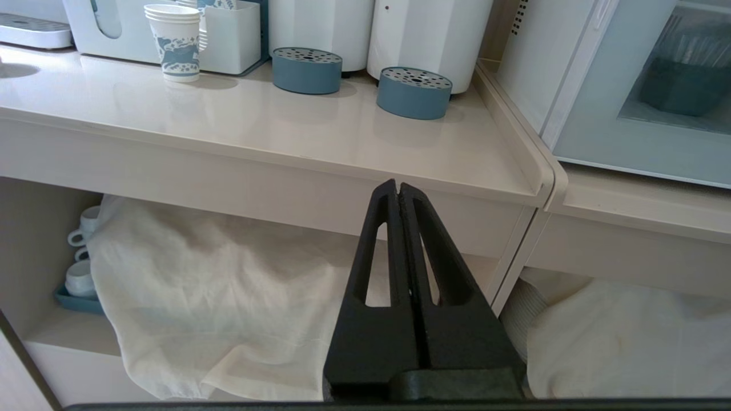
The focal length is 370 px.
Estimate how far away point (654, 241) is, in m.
0.432
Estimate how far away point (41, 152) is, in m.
0.457
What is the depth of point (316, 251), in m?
0.696
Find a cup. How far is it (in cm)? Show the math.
Pixel: (77, 238)
Edge pixels: (73, 246), (98, 205)
Apparent span = sqrt((98 - 73)^2 + (246 - 205)^2) = 48 px
True span ≈ 10.4 cm
Depth = focal length * true span / apparent span = 370 * 10.4 / 48 = 80.2 cm
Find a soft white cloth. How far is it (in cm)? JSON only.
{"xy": [221, 284], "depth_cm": 69.7}
